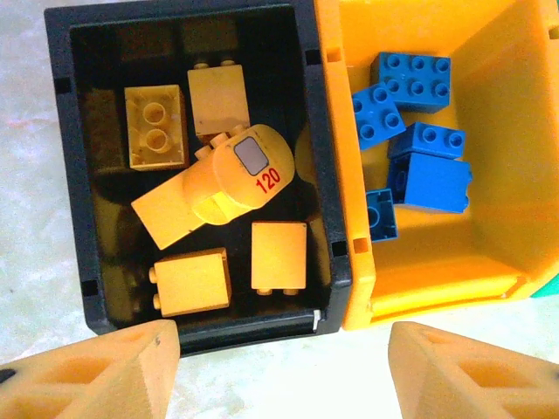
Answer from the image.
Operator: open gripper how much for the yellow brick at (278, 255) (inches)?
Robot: 1.2 inches
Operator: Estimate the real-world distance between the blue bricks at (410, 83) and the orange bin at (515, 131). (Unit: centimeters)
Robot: 6.7 centimeters
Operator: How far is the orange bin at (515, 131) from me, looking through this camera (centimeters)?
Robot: 19.2 centimeters
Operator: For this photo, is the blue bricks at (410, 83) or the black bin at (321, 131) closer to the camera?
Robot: The black bin
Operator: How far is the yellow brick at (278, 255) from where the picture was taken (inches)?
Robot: 7.8 inches
